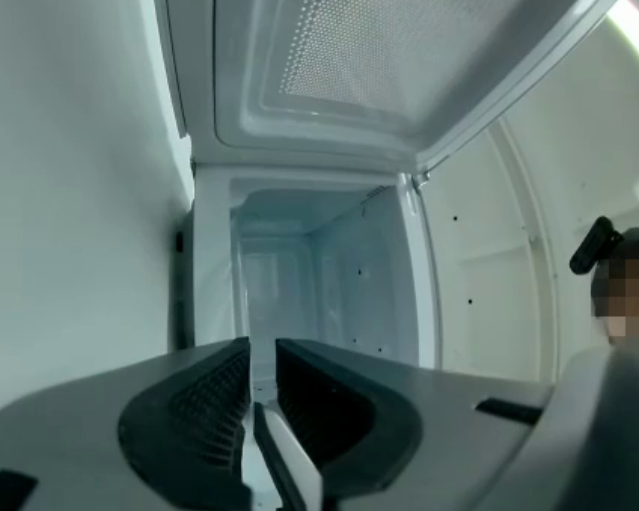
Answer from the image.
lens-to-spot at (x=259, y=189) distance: 19.5cm
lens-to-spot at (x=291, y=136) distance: 13.9cm
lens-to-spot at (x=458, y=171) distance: 19.7cm
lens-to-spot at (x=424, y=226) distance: 23.5cm
